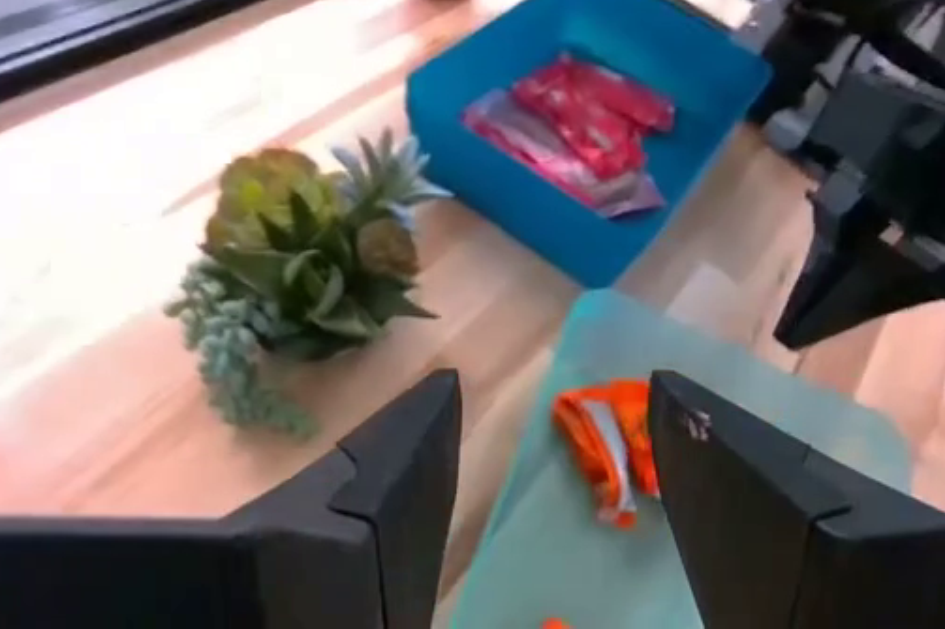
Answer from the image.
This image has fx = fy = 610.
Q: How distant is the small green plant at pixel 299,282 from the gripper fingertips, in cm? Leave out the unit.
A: 18.0
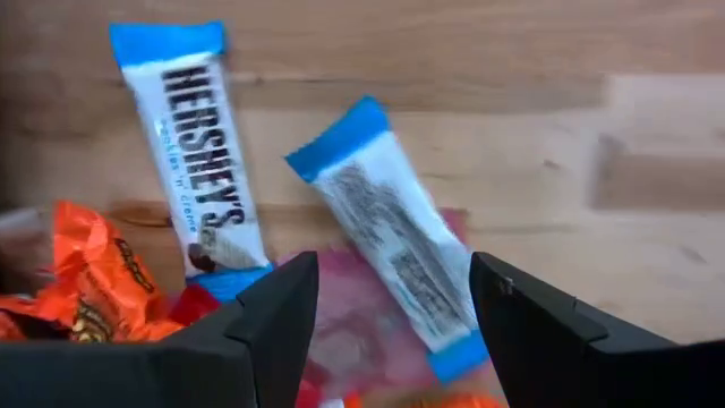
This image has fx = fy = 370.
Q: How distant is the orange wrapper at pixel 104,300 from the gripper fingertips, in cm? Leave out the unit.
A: 9.5
